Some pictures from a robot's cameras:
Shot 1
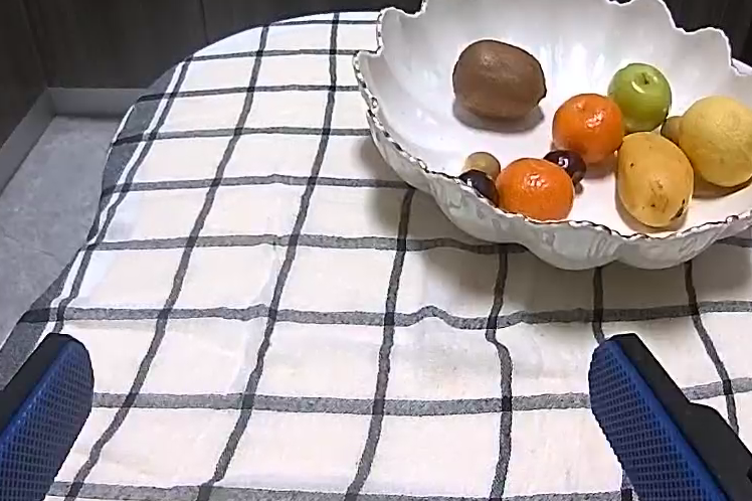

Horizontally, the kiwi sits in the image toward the right.
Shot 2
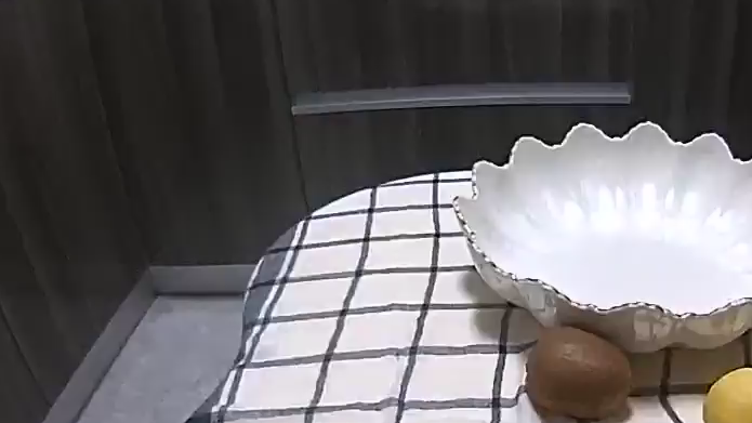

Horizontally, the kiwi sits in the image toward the right.
